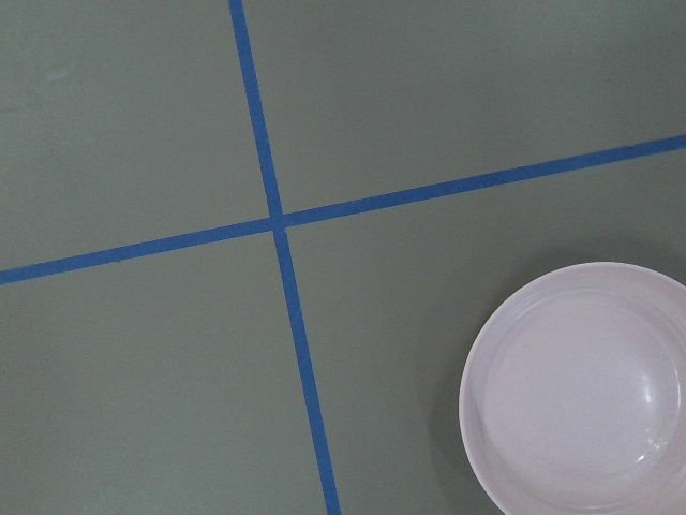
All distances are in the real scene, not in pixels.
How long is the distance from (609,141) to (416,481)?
11.49 inches

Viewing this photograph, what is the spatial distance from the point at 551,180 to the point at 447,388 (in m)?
0.174

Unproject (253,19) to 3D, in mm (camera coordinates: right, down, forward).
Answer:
(-68, -182, 378)

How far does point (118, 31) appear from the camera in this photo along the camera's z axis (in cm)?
37.9

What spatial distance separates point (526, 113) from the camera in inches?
14.69

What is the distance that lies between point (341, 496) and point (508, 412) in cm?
13.8

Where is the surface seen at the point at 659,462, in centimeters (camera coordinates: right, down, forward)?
(23.1, 14.8, 36.0)

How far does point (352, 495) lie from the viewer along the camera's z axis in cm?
37.0

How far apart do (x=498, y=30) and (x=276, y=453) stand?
0.359 m

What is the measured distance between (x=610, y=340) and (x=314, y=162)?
0.255 m

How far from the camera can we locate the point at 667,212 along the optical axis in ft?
1.215

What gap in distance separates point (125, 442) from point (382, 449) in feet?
0.631

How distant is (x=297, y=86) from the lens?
0.376 meters

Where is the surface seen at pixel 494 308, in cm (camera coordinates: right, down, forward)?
(11.3, 3.6, 37.1)

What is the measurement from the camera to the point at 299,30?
0.377 metres

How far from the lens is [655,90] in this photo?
0.372m

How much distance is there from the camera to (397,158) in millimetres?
374

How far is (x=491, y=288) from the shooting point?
1.218 ft
